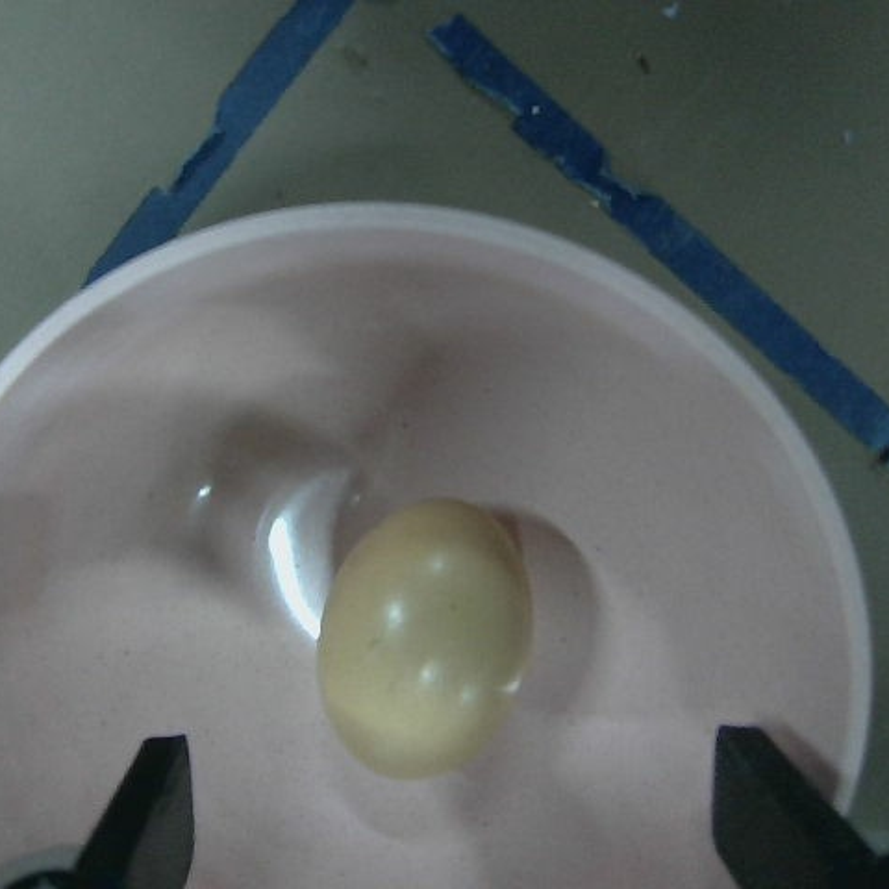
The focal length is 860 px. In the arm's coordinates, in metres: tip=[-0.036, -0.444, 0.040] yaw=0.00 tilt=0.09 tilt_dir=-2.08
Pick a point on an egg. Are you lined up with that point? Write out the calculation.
Egg: at (425, 621)
Spot straight below the gripper: (444, 741)
Error right in the picture: about -0.003 m
Error up in the picture: about 0.024 m
Picture right, in the arm's axes = (cos(yaw), sin(yaw)) = (cos(0.00), sin(0.00)) = (1.000, 0.000)
Picture up, in the arm's axes = (-sin(yaw), cos(yaw)) = (0.000, 1.000)
Move = error right * picture right + error up * picture up = -0.003 * (1.000, 0.000) + 0.024 * (0.000, 1.000) = (-0.003, 0.024) m
Target = tip + move = (-0.036, -0.444) + (-0.003, 0.024) = (-0.039, -0.420) m
Length of the move = sqrt((-0.003)^2 + 0.024^2) = 0.024 m
Lined up (within 0.02 m)? 0.024 >= 0.02, so no
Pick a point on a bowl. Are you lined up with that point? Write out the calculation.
Bowl: at (145, 500)
Spot straight below the gripper: (444, 741)
Error right in the picture: about -0.060 m
Error up in the picture: about 0.044 m
Picture right, in the arm's axes = (cos(yaw), sin(yaw)) = (cos(0.00), sin(0.00)) = (1.000, 0.000)
Picture up, in the arm's axes = (-sin(yaw), cos(yaw)) = (0.000, 1.000)
Move = error right * picture right + error up * picture up = -0.060 * (1.000, 0.000) + 0.044 * (0.000, 1.000) = (-0.060, 0.044) m
Target = tip + move = (-0.036, -0.444) + (-0.060, 0.044) = (-0.096, -0.400) m
Length of the move = sqrt((-0.060)^2 + 0.044^2) = 0.074 m
Lined up (within 0.02 m)? 0.074 >= 0.02, so no
